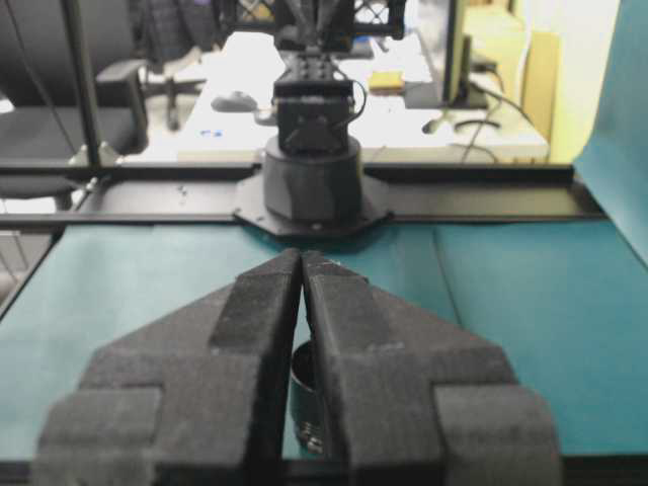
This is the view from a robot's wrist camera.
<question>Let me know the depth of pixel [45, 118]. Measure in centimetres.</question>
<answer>approx. 168.2 centimetres</answer>
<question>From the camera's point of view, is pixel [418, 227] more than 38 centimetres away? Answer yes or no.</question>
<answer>yes</answer>
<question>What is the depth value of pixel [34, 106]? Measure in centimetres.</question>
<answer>approx. 175.7 centimetres</answer>
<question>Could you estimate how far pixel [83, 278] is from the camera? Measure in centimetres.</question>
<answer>approx. 57.3 centimetres</answer>
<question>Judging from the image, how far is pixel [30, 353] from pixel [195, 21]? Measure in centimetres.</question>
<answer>approx. 256.6 centimetres</answer>
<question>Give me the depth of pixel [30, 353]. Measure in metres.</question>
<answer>approx. 0.483 metres</answer>
